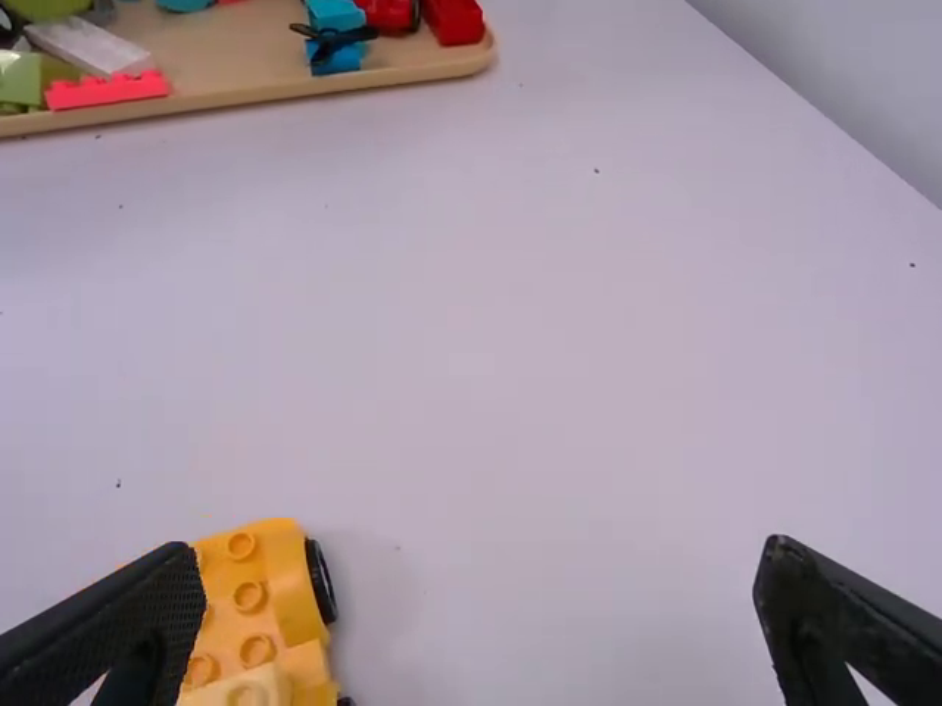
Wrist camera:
Question: Would the gripper have to move left or right to meet the block @ column 90, row 91?
A: right B: left
Answer: B

Question: What's the gripper-frame vertical offset between the gripper's line and the block @ column 90, row 91?
A: up 7 cm B: down 7 cm
Answer: A

